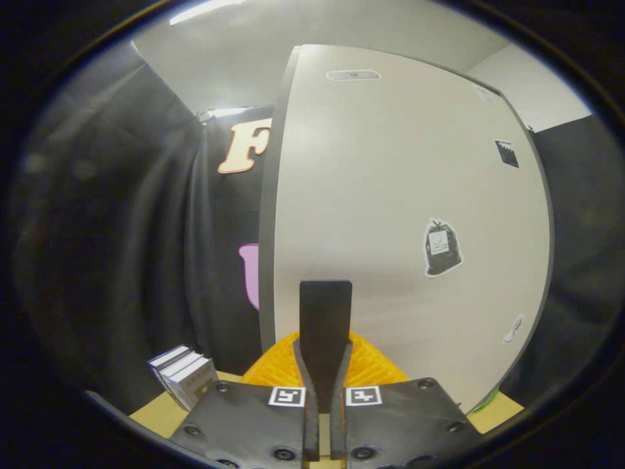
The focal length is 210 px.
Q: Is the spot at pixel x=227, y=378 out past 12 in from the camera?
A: Yep.
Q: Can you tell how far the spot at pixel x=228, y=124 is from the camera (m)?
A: 0.893 m.
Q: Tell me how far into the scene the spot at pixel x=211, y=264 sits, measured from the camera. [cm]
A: 78.5 cm.
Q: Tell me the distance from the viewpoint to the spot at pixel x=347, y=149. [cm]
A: 15.8 cm.
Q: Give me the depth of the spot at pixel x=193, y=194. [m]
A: 0.833 m.
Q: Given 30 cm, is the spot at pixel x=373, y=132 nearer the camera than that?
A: Yep.
